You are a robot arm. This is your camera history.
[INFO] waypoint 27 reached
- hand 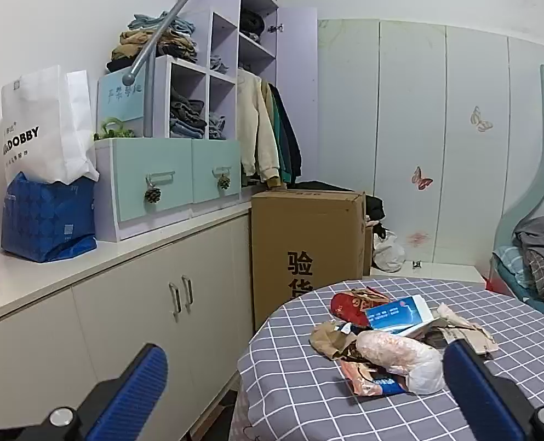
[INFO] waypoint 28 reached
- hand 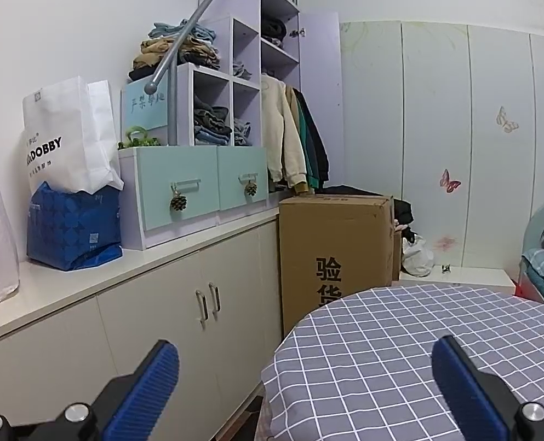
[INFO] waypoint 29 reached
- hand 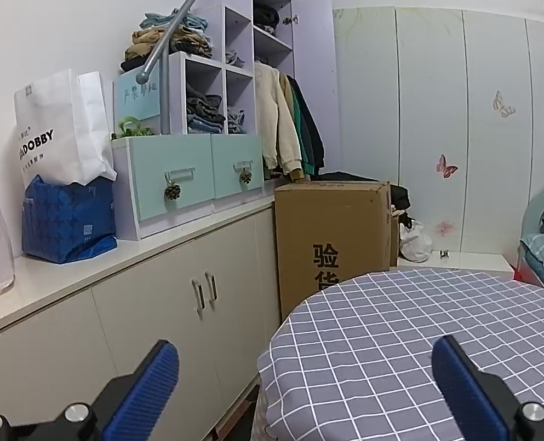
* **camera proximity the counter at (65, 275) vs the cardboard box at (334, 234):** The counter
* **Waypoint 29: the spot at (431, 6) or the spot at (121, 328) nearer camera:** The spot at (121, 328)
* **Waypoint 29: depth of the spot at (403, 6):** 160.5 centimeters
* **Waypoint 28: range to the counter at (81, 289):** 62.7 centimeters
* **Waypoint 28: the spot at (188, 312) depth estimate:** 94.0 centimeters
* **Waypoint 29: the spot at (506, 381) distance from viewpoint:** 31.1 centimeters
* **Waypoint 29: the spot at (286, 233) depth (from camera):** 140.8 centimeters
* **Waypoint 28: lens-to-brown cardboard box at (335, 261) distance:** 134.1 centimeters
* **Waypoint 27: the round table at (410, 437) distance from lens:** 28.1 centimeters
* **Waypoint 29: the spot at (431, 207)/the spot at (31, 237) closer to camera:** The spot at (31, 237)
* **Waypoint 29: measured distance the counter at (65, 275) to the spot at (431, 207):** 180.2 centimeters
